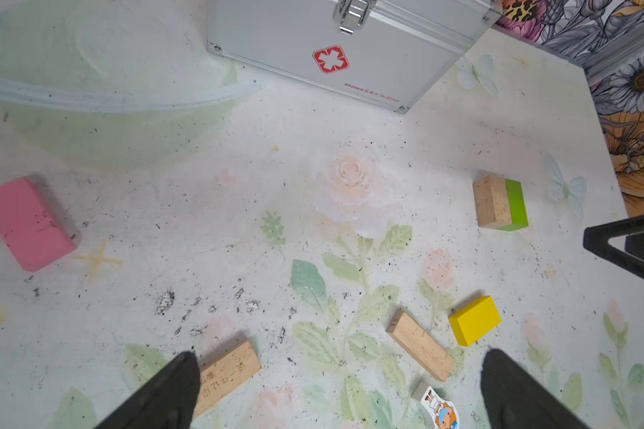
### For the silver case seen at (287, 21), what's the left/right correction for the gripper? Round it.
2 in left

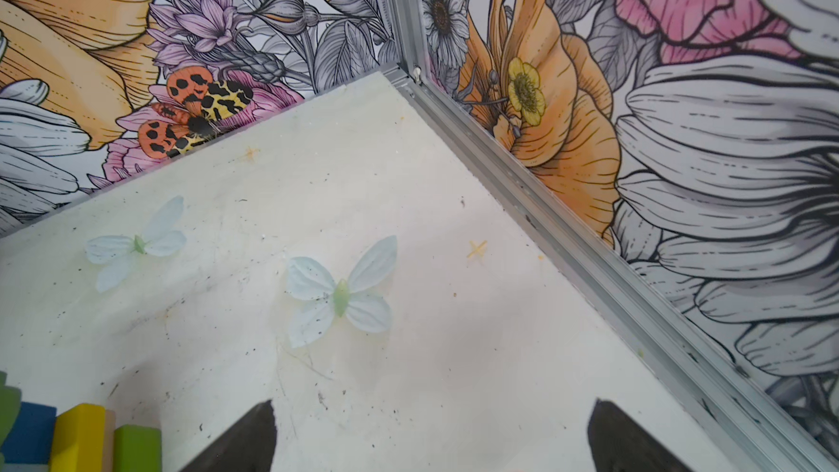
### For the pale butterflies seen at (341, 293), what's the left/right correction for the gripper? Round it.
3 in left

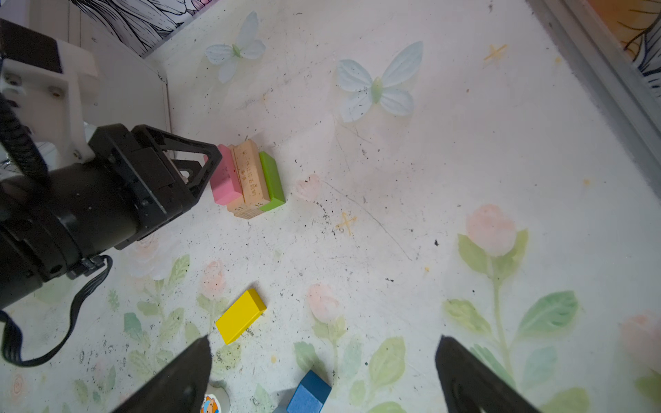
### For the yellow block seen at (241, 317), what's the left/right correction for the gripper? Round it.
4 in left

